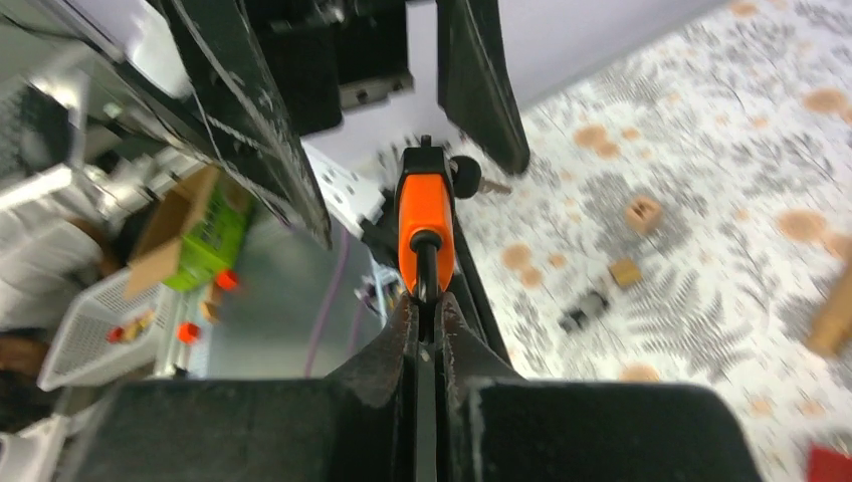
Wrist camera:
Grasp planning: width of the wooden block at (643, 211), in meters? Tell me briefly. 0.041 metres, roughly.
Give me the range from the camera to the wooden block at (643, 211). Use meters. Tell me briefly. 0.507 metres.
